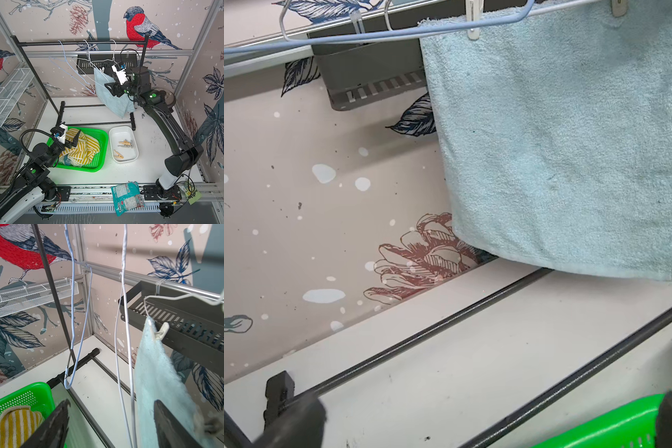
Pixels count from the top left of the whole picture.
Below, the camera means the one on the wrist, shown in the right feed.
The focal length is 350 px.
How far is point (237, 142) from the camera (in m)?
0.51
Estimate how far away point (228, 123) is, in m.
0.49
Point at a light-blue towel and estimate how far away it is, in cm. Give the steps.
Location: (573, 132)
Edge pixels: (576, 6), (626, 277)
Apparent size = √((626 - 576)² + (277 - 6)²) = 276 px
Actual size ≈ 29.6 cm
Depth = focal length · actual size / apparent size = 350 · 29.6 / 276 = 37.5 cm
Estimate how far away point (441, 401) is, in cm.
42.9
